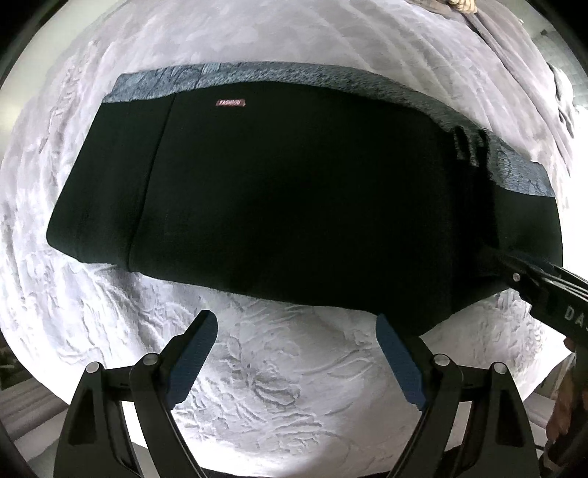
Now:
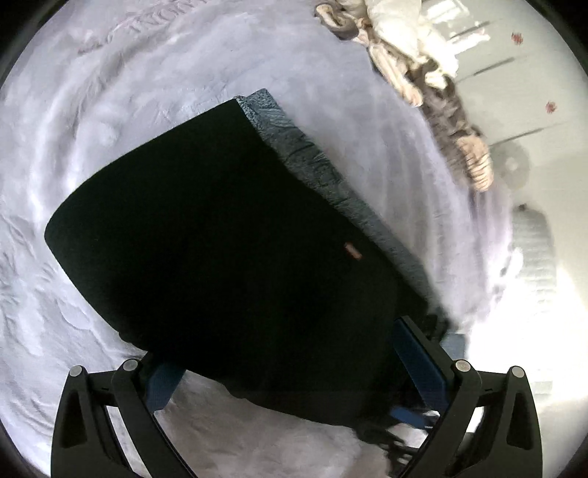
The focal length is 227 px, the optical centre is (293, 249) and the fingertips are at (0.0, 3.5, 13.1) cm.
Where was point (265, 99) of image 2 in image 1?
[121, 80]
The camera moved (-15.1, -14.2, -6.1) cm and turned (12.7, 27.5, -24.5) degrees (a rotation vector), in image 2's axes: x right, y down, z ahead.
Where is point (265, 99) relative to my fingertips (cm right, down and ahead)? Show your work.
Match in image 1: (121, 80)
Lens distortion: too large to triangulate
Depth ≈ 19.3 cm
Right of the camera ≈ -2.9 cm
Down from the camera ≈ -15.2 cm
From the fingertips = (right, down, depth) - fingertips = (-2.9, -15.2, 19.3) - (0.0, 3.5, 13.1) = (-2.9, -18.7, 6.2) cm
Would closing now pinch that exact spot? no
